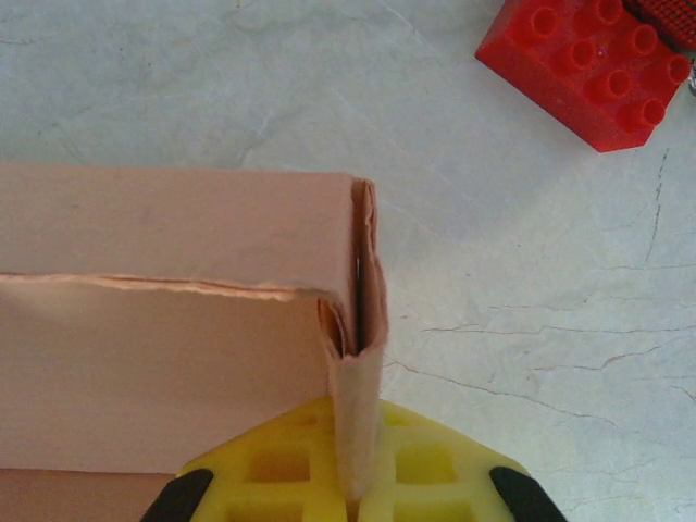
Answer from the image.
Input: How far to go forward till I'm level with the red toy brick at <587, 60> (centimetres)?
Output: Around 8.1 centimetres
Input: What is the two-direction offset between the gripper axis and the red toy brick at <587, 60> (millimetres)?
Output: Right: 76 millimetres; up: 71 millimetres
